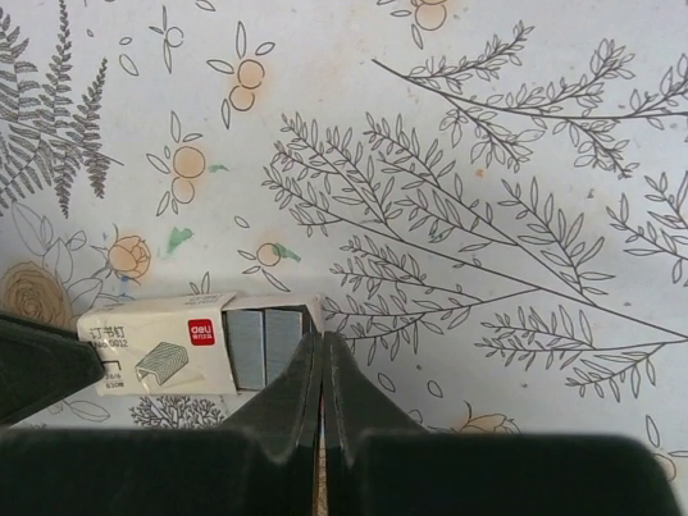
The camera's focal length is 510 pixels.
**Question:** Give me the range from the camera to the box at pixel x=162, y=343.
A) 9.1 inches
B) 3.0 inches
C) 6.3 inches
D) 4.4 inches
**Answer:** C) 6.3 inches

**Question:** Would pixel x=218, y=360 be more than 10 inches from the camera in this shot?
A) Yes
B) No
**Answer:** B) No

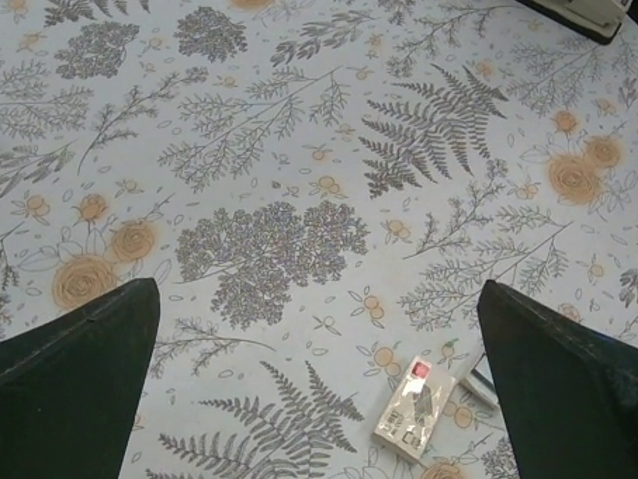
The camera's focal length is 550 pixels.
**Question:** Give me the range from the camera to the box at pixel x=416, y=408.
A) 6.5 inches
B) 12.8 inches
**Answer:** B) 12.8 inches

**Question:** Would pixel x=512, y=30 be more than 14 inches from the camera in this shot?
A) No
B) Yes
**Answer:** B) Yes

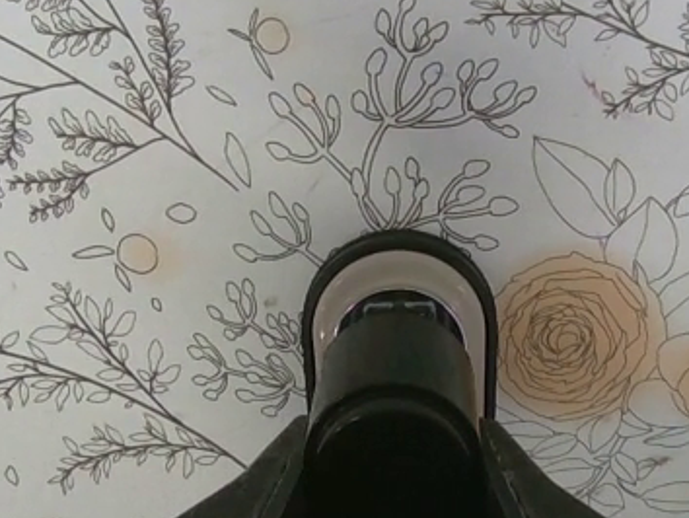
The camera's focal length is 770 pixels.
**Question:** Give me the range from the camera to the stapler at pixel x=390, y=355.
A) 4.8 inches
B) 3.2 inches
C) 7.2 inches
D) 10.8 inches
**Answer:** A) 4.8 inches

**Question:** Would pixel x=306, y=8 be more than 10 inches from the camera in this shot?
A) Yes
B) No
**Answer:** B) No

